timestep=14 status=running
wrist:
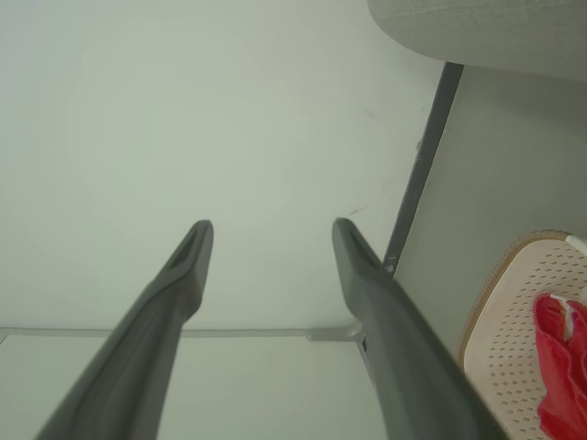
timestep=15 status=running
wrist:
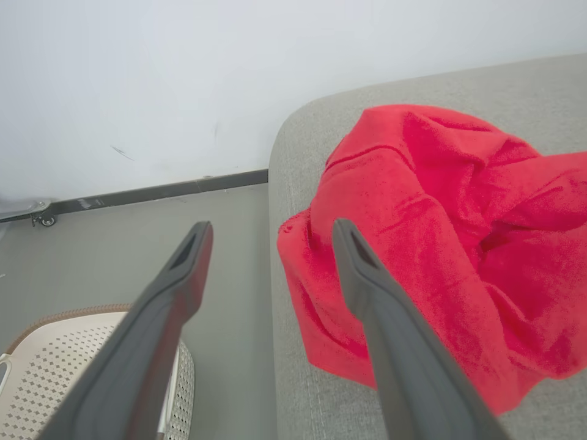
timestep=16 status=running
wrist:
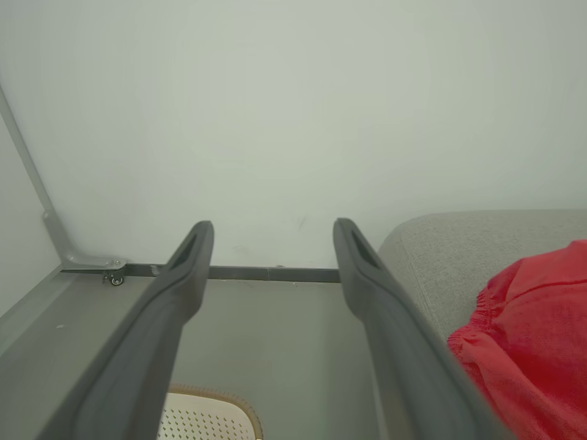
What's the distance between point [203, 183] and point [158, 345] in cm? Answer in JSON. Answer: {"value_cm": 76.3}
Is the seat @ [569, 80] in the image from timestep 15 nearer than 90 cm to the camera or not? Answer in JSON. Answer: {"value": true}
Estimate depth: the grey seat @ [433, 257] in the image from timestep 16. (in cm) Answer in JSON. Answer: {"value_cm": 40.8}
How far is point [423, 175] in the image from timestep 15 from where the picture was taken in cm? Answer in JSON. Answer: {"value_cm": 18.7}
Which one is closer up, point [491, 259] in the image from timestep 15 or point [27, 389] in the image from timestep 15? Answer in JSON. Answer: {"value": "point [491, 259] in the image from timestep 15"}
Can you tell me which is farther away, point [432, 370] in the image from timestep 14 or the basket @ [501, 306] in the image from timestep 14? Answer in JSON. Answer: {"value": "basket @ [501, 306] in the image from timestep 14"}
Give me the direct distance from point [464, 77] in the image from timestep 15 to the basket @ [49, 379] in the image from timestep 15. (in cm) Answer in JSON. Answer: {"value_cm": 81.3}
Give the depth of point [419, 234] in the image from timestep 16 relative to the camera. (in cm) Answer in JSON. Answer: {"value_cm": 46.3}
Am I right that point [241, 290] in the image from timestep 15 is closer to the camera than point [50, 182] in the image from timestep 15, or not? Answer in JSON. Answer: {"value": true}
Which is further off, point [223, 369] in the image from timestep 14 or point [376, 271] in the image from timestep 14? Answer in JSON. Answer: {"value": "point [223, 369] in the image from timestep 14"}
